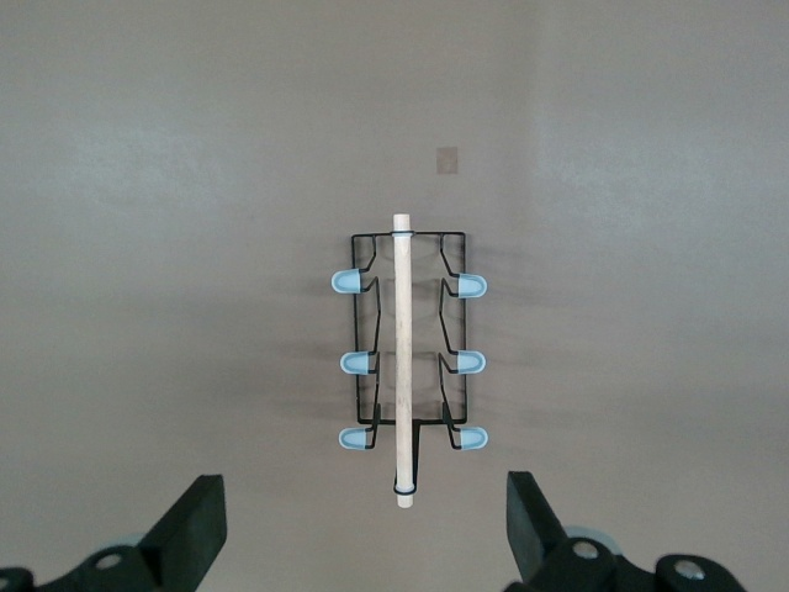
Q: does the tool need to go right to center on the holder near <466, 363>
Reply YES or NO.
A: YES.
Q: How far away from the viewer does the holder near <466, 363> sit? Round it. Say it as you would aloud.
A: Seventeen inches.
